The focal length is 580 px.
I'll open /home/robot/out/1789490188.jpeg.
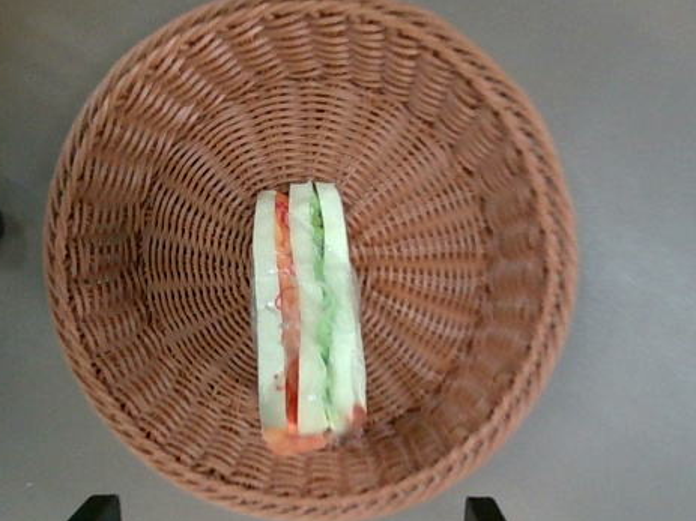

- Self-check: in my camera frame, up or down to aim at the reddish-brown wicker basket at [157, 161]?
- up
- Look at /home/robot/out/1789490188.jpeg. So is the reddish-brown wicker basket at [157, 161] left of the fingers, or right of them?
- left
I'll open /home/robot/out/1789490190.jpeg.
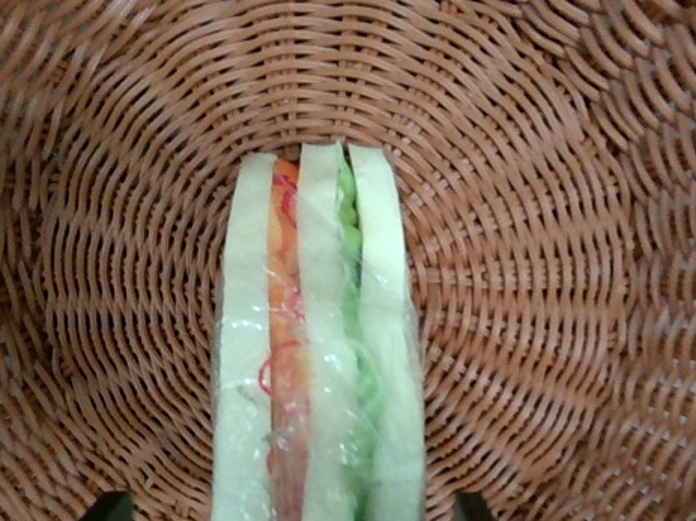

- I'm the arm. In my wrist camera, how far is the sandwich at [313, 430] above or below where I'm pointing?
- up: 32 mm
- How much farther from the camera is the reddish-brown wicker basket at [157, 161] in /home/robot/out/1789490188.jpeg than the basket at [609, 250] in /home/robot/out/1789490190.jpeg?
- 158 mm
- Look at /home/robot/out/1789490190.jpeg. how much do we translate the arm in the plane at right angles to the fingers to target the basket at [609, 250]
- right: 103 mm, up: 69 mm
